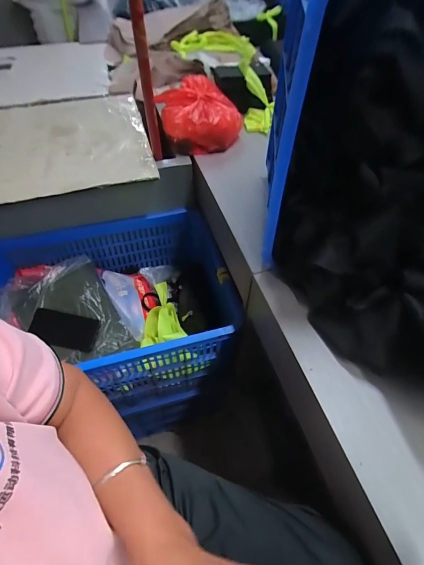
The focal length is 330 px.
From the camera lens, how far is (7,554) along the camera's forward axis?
201mm

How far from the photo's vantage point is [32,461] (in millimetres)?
235

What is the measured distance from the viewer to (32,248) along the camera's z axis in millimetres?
837

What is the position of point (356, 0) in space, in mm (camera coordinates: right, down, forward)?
(175, -342, 395)

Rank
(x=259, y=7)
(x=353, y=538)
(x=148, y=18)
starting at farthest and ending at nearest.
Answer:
1. (x=259, y=7)
2. (x=148, y=18)
3. (x=353, y=538)

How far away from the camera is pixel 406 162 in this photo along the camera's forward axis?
45.2 centimetres

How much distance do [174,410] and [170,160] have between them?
2.259ft

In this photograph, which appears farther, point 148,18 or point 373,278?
point 148,18

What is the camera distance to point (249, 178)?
2.526 ft

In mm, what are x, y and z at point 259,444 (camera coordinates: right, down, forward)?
(128, 433, 874)

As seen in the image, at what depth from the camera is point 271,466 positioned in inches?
33.84

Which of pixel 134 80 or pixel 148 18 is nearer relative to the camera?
pixel 134 80

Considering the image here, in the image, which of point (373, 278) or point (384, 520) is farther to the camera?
point (373, 278)

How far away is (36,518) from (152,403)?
671 mm

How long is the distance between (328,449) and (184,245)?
0.65 metres

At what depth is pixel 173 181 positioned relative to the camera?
2.683 ft

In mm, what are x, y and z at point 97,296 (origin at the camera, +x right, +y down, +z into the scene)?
(-292, 35, 832)

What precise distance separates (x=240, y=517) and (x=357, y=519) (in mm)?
199

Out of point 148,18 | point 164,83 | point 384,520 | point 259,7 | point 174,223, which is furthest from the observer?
point 259,7

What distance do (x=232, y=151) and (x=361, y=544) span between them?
2.679ft

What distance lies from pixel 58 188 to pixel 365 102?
2.001ft

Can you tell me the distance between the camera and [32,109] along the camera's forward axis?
92.1cm

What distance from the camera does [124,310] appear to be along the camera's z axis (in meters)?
0.87
